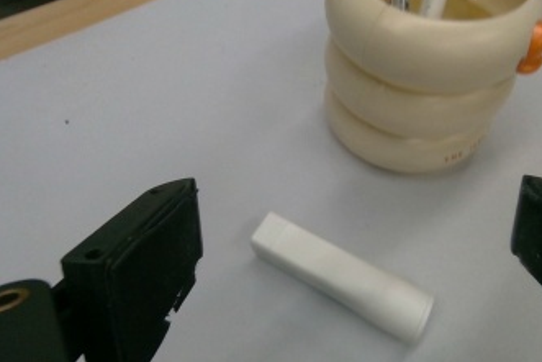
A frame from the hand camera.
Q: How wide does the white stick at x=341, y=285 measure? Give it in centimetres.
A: 2.2 cm.
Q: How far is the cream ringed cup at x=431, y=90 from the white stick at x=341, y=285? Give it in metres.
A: 0.096 m.
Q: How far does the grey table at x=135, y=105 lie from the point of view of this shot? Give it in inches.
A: 9.7 in.
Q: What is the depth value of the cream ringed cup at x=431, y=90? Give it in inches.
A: 6.1 in.
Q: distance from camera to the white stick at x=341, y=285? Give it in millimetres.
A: 162 mm.
